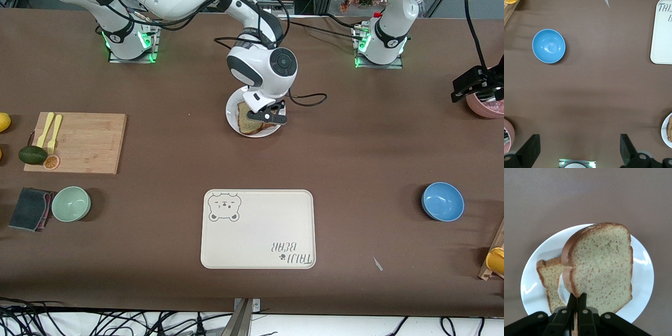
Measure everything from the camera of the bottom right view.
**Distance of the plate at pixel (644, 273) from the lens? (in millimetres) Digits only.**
239

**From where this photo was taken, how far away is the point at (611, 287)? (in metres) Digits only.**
0.163

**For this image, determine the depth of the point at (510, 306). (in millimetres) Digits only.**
253

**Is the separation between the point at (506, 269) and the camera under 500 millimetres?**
Yes

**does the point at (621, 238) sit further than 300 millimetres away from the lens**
No

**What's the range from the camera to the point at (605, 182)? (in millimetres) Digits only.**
214

